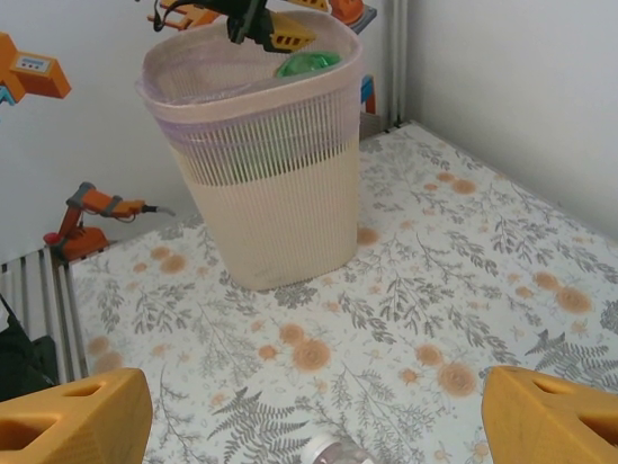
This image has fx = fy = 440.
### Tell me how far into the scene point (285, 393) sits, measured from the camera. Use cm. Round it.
52

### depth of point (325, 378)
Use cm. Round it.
52

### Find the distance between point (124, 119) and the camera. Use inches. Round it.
28

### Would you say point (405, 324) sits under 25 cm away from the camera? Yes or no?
no

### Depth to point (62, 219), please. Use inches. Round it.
30

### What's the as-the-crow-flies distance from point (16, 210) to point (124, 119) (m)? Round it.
0.23

